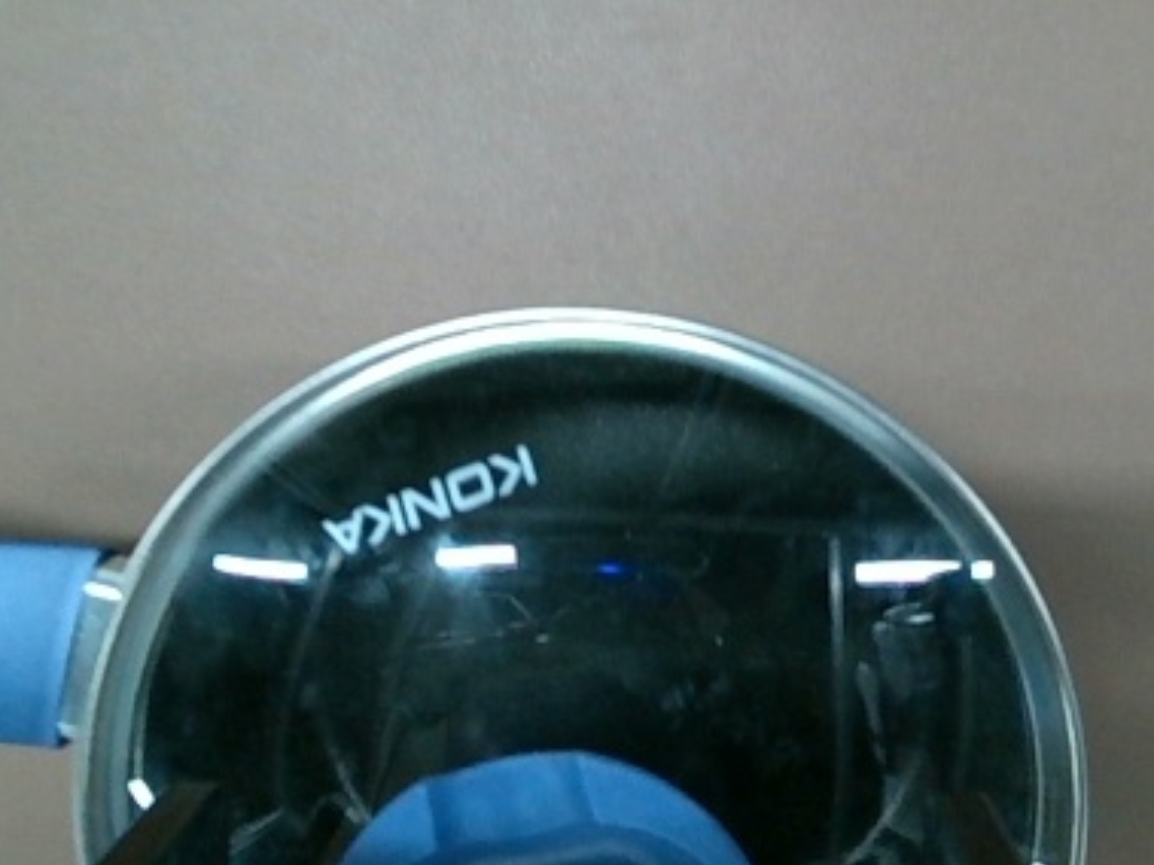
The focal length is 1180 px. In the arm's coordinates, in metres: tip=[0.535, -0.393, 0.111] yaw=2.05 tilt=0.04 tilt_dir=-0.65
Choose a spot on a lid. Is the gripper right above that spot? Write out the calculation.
Lid: at (628, 537)
Where the gripper would land: (580, 812)
Error right in the image ≈ 0.006 m
Error up in the image ≈ 0.032 m
Image right, in the arm's axes = (cos(yaw), sin(yaw)) = (cos(2.05), sin(2.05)) = (-0.461, 0.887)
Image up, in the arm's axes = (-sin(yaw), cos(yaw)) = (-0.887, -0.461)
Move = error right × image right + error up × image up = 0.006 × (-0.461, 0.887) + 0.032 × (-0.887, -0.461) = (-0.031, -0.009) m
New position = tip + move = (0.535, -0.393) + (-0.031, -0.009) = (0.504, -0.402) m
Distance to move = √((-0.031)² + (-0.009)²) = 0.032 m
Lined up (within 0.02 m)? 0.032 ≥ 0.02, so no
